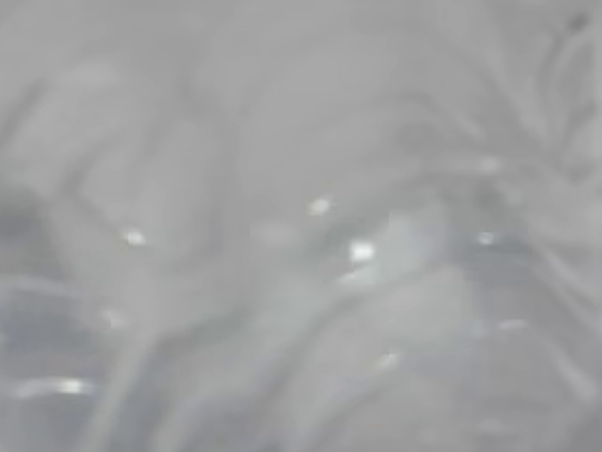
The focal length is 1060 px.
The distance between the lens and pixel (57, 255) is 23 centimeters.
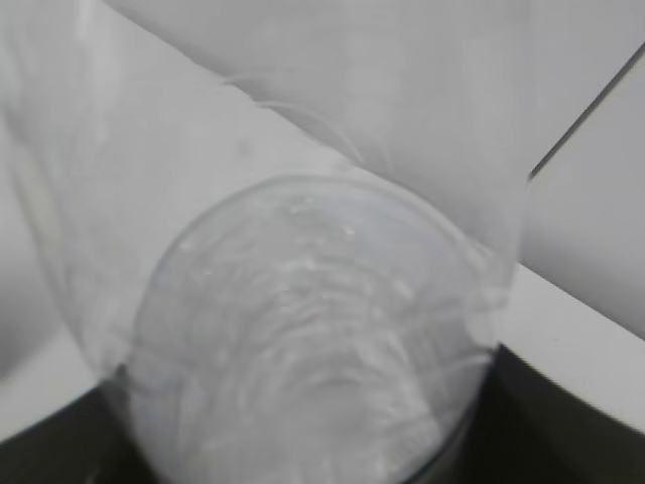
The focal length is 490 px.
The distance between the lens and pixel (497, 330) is 30 centimeters.
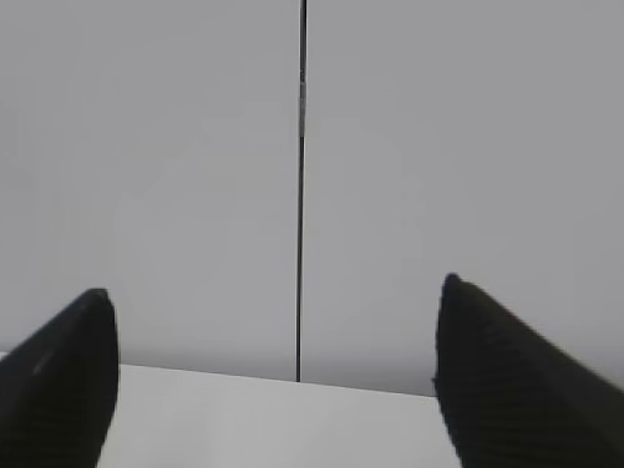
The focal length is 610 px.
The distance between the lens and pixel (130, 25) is 46 centimeters.
